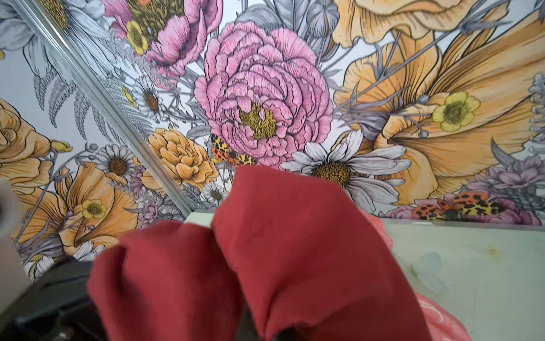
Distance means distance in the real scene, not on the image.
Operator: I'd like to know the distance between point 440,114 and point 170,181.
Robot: 33.2 inches
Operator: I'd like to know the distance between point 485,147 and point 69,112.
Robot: 38.7 inches
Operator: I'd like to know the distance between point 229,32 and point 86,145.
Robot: 21.2 inches
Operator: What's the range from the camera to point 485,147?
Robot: 14.3 inches
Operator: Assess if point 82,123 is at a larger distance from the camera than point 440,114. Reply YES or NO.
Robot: YES
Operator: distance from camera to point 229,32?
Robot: 15.6 inches
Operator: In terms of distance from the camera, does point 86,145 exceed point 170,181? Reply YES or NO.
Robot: NO
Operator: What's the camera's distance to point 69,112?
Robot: 21.5 inches
